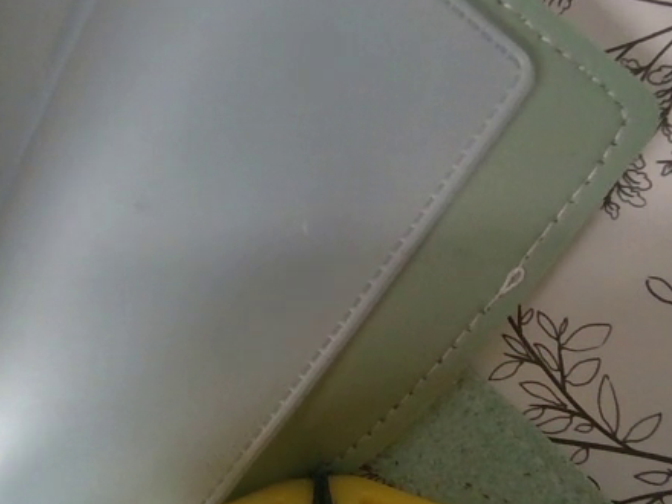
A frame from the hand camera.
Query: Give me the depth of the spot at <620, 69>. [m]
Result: It's roughly 0.082 meters from the lens.
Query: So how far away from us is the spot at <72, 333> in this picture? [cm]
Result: About 9.4 centimeters from the camera.
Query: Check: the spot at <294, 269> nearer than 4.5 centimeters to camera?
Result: no
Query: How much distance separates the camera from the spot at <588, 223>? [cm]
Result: I'd say 8.4 centimeters.
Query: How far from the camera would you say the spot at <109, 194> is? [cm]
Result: 9.3 centimeters from the camera.
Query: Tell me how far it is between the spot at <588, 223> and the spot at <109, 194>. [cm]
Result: They're about 7.2 centimeters apart.
